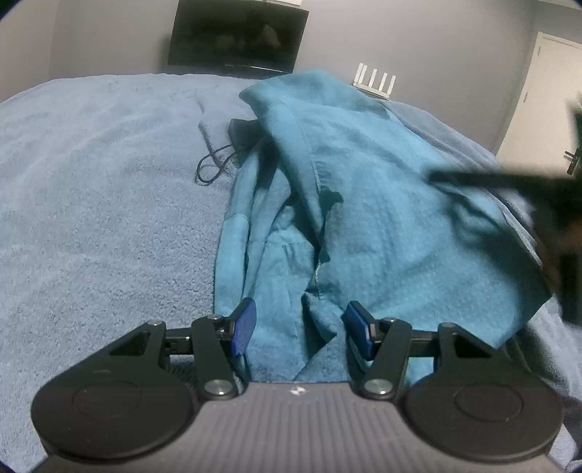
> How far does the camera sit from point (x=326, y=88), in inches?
12.4 in.
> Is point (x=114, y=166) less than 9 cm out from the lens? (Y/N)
N.
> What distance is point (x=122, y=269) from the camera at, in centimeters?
15.2 cm.
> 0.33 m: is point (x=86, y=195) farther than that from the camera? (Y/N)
N.
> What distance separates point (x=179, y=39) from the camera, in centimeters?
117.1 cm.
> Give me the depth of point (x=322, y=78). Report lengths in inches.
12.4 in.
